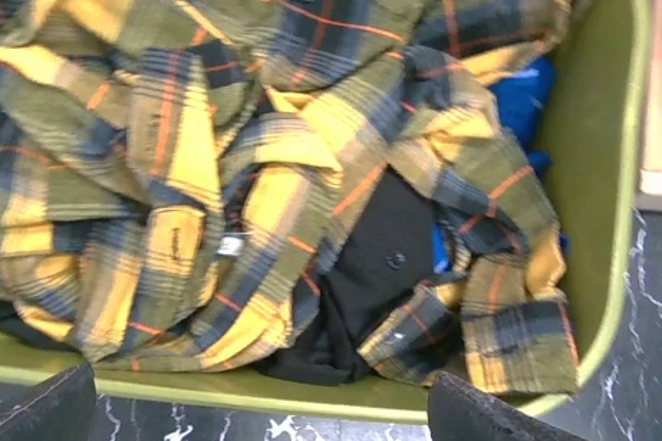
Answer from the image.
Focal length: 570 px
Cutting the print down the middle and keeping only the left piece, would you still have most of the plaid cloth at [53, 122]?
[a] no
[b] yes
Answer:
[b]
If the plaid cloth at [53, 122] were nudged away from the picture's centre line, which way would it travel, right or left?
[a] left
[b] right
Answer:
[a]
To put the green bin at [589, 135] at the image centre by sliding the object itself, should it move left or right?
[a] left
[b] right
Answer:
[a]
